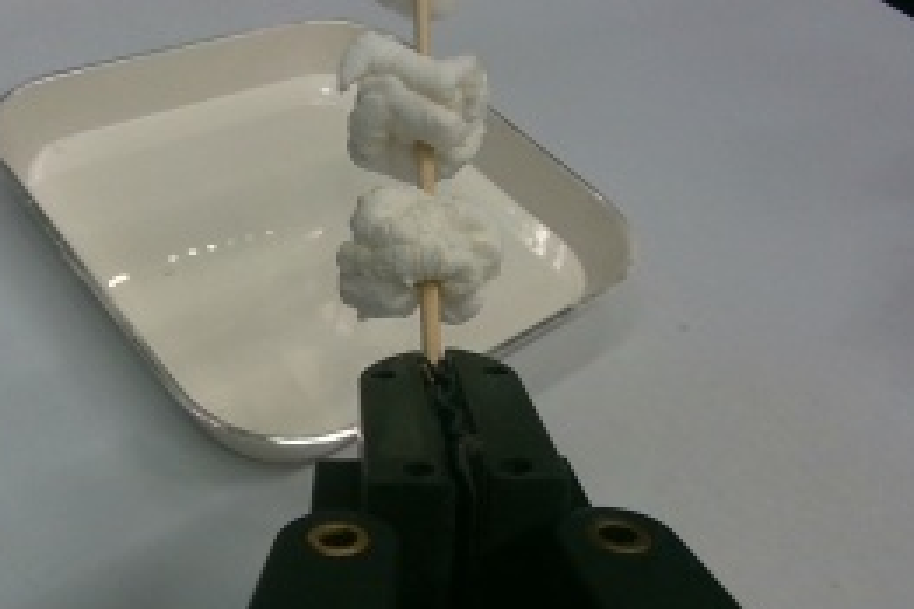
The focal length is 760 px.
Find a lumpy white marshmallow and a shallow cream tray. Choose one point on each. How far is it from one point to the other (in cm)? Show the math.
Lumpy white marshmallow: at (425, 236), depth ≈ 9.0 cm
Shallow cream tray: at (166, 148), depth ≈ 24.2 cm
Difference in the image plane ≈ 9.2 cm
Depth difference = 24.2 − 9.0 = 15.2 cm
Straight-line distance = √(difference in the image plane² + depth difference²) = √(9.2² + 15.2²) = 17.8 cm
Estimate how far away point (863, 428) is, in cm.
22.3
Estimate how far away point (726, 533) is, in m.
0.19
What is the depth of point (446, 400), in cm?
9.3
